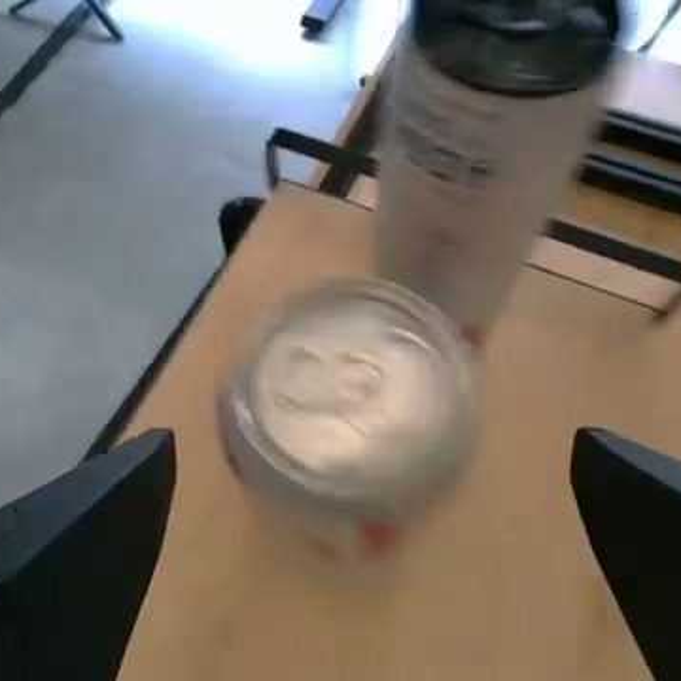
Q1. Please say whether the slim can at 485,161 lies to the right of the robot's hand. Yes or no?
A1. Yes

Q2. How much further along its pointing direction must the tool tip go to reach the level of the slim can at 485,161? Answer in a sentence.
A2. Moving straight along its axis, the tool tip reaches the level of the slim can at 485,161 after 0.059m.

